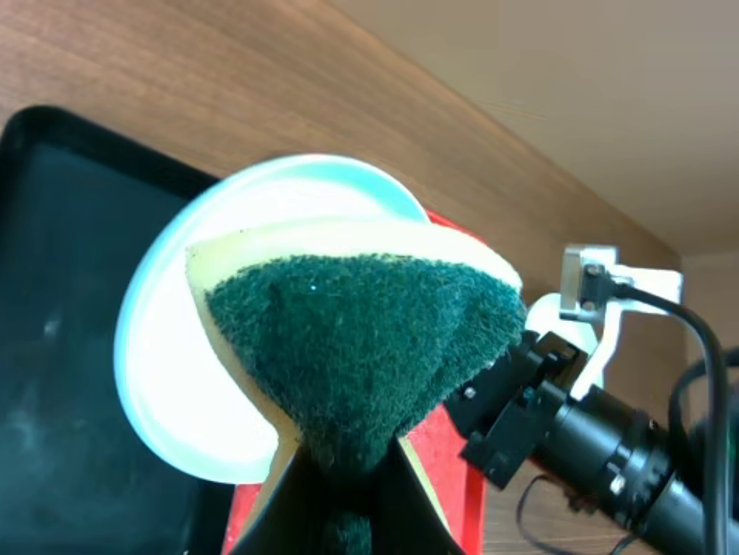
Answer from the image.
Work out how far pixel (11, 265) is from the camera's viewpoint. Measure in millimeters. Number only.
289
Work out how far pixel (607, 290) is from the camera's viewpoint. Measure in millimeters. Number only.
249
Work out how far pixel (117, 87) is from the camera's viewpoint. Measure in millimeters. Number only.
348
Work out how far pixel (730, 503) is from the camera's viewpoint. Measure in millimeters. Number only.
214
